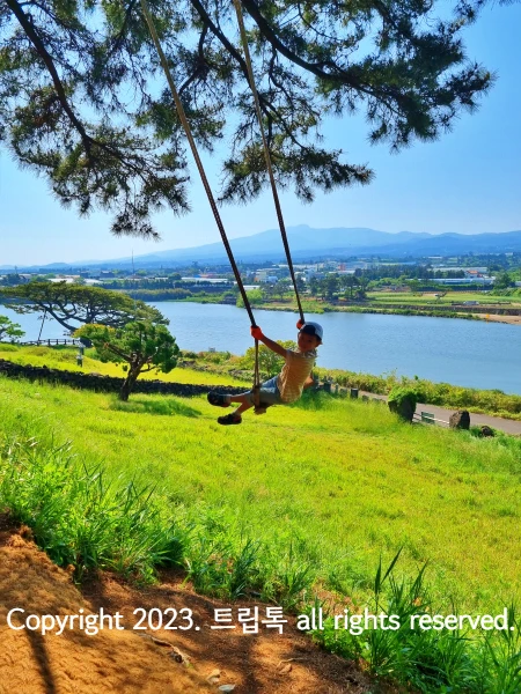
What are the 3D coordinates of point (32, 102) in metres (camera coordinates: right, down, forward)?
(-2.15, -2.32, 4.83)

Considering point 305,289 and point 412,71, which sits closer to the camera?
point 412,71

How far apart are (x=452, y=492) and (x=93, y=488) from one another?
6.11 metres

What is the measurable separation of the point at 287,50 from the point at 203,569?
12.6ft

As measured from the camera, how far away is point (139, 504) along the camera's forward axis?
283cm

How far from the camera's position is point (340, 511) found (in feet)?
18.5

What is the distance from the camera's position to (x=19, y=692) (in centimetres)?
139

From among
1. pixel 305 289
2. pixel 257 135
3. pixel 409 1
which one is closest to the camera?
pixel 409 1

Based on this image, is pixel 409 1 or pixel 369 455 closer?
pixel 409 1

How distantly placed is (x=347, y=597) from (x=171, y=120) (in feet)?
13.1

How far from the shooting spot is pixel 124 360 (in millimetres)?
14016

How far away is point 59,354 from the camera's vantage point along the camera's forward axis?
74.9 ft

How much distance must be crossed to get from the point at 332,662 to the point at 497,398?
22.1 metres

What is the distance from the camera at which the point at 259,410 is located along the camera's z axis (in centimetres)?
329

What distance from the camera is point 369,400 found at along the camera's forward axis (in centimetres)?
1809

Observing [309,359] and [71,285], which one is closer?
[309,359]

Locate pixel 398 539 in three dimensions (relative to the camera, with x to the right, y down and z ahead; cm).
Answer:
(134, 187, 495)

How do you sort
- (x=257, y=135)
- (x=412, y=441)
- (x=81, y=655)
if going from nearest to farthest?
1. (x=81, y=655)
2. (x=257, y=135)
3. (x=412, y=441)

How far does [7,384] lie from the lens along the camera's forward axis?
936 cm

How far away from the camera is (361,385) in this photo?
934 inches

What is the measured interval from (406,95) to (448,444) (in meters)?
9.02

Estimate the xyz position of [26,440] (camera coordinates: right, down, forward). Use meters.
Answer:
(-1.67, 0.66, 3.63)

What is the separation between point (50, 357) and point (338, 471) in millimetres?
17328
